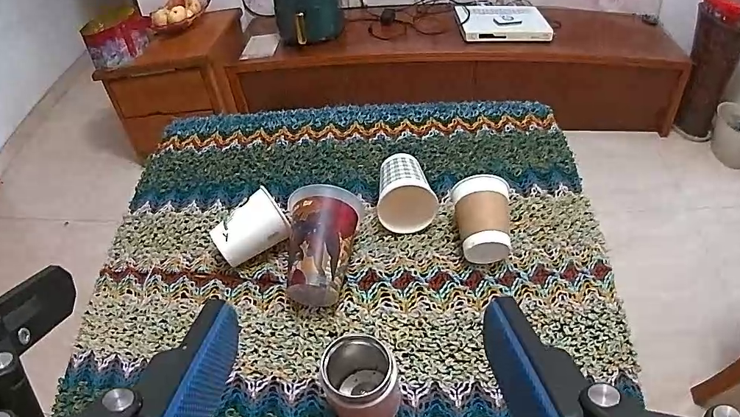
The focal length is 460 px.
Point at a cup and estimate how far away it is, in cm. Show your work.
Location: (479, 197)
Opposite edges: (479, 175), (482, 264)
Apparent span = sqrt((482 - 479)**2 + (264 - 175)**2) = 89 px
Real span ~ 10.1 cm
Depth = focal length * real span / apparent span = 460 * 10.1 / 89 = 52.2 cm
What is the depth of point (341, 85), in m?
1.559
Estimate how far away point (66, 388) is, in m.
0.425
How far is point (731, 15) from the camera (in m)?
1.159
